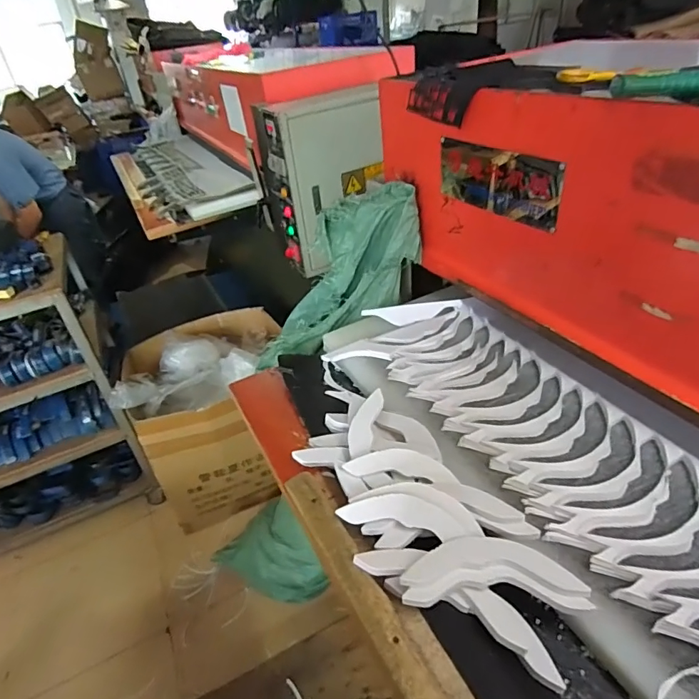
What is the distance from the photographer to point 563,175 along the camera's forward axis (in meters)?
0.664

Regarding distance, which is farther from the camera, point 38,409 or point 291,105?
point 38,409

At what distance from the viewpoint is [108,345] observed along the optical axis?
2.135 m

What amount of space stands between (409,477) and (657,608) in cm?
29.8

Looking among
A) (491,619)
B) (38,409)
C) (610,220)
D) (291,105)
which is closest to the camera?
(491,619)

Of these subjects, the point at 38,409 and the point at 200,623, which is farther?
the point at 38,409

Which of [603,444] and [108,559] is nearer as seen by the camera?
[603,444]

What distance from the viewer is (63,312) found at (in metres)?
1.433

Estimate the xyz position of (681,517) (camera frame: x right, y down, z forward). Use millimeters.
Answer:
(395, 200, 570)

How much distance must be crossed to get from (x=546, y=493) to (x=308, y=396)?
16.49 inches

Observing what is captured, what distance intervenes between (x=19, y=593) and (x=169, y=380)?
0.917 m

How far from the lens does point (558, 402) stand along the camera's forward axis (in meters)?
0.740

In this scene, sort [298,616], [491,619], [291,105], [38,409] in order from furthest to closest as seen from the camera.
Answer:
[38,409]
[298,616]
[291,105]
[491,619]

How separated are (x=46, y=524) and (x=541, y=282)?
1.997 m

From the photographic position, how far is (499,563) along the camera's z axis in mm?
530

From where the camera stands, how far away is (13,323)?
5.571ft

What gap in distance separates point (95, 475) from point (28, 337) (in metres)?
0.592

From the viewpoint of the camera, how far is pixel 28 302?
1410mm

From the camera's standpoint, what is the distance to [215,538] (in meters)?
1.836

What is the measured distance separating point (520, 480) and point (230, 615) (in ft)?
4.321

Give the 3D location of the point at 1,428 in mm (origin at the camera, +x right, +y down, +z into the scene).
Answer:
(-1254, 284, 1652)

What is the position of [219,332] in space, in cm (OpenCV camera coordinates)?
(-58.1, -7.5, 207.8)

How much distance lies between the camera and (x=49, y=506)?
5.916 feet
